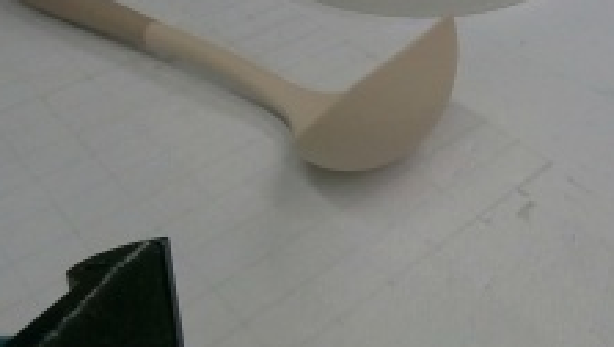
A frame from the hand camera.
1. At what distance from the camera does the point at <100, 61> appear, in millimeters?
~333 mm.
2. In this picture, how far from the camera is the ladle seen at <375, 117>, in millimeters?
~221 mm.
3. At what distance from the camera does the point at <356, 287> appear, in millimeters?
~205 mm.
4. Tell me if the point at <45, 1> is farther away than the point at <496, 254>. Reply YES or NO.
YES.
